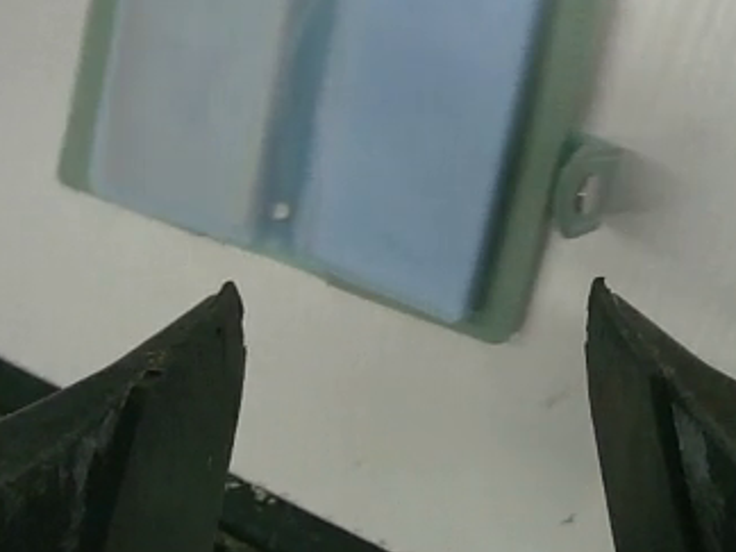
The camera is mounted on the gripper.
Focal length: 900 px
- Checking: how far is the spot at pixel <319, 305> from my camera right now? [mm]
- Roughly 280 mm
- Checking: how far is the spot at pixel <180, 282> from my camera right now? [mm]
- Roughly 299 mm
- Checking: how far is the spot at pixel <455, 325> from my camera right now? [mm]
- Roughly 256 mm
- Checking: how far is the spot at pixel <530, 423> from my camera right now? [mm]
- Roughly 261 mm
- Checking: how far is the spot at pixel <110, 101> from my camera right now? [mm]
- Roughly 289 mm
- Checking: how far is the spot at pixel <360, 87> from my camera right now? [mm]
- Roughly 248 mm
